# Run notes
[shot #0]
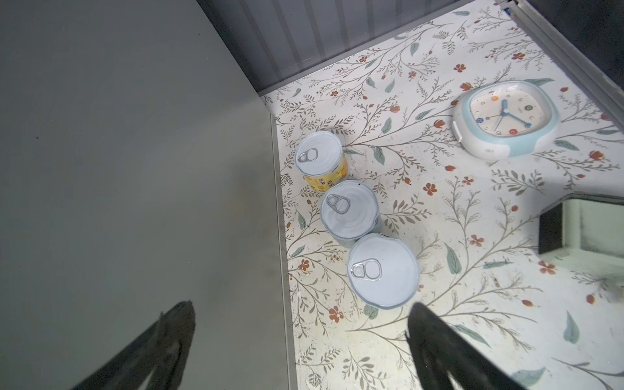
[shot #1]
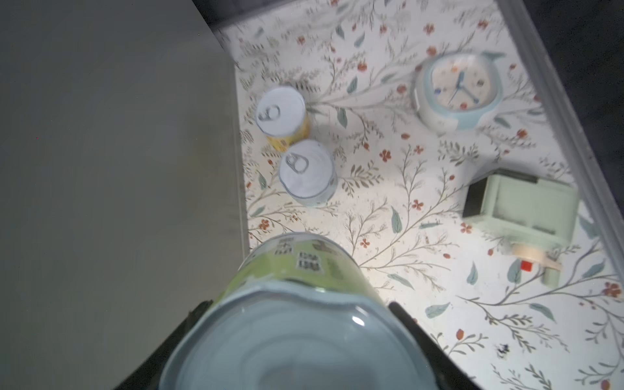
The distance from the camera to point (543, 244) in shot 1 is twenty-three centimetres.
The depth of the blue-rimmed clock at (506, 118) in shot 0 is twenty-eight centimetres.
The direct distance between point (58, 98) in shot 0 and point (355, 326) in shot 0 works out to thirty-three centimetres.
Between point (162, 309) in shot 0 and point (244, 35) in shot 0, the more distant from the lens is point (244, 35) in shot 0.
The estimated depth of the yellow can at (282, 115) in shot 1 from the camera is thirty-one centimetres.
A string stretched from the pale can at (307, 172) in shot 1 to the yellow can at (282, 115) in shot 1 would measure nine centimetres.
